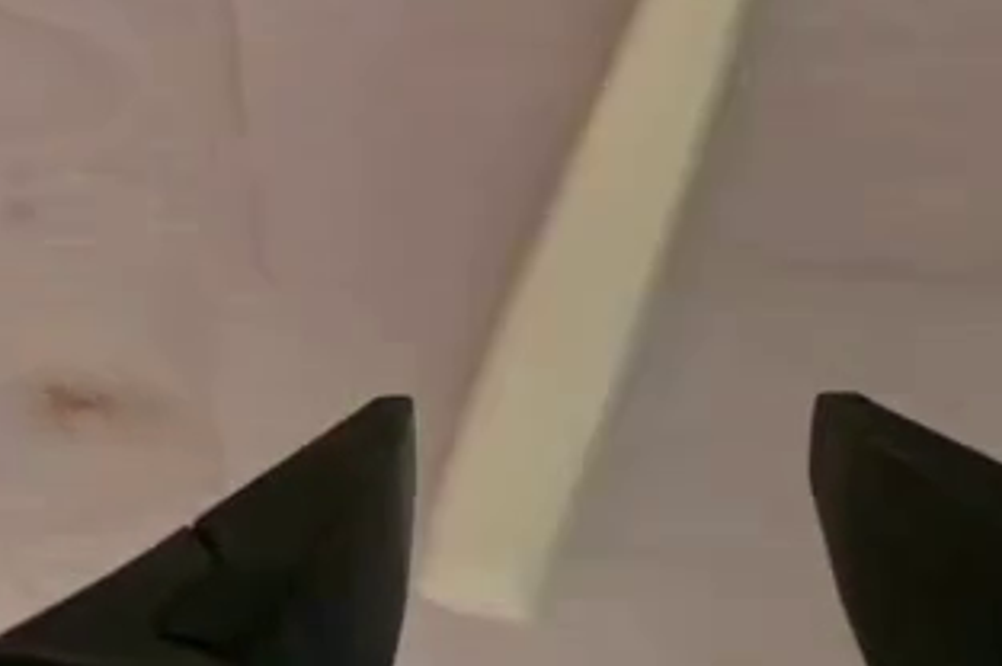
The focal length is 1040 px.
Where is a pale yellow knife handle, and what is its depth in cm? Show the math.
Pixel: (552, 369)
Edges: (544, 218), (658, 262)
Apparent size = sqrt((658 - 544)^2 + (262 - 218)^2) = 122 px
Physical size: about 1.7 cm
Depth = focal length * physical size / apparent size = 1040 * 1.7 / 122 = 14.5 cm
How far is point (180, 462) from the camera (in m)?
0.169
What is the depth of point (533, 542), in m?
0.160
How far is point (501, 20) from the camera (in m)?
0.137
